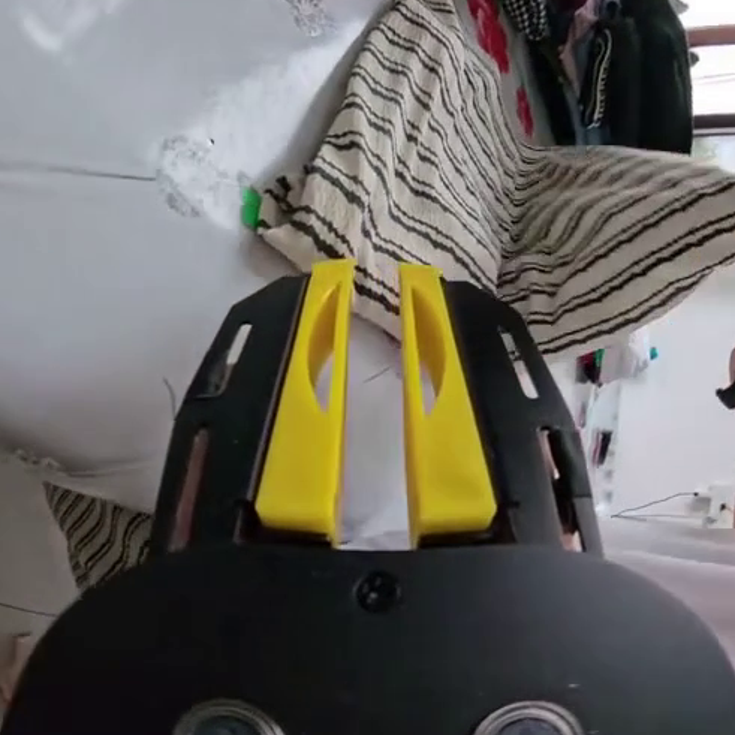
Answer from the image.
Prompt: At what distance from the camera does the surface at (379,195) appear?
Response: Approx. 22.2 cm

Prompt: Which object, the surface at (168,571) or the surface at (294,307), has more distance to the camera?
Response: The surface at (294,307)

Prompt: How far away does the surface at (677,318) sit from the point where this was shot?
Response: Approx. 166.2 cm

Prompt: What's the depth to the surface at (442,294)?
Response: Approx. 10.6 cm

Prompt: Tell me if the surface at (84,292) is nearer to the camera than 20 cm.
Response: Yes

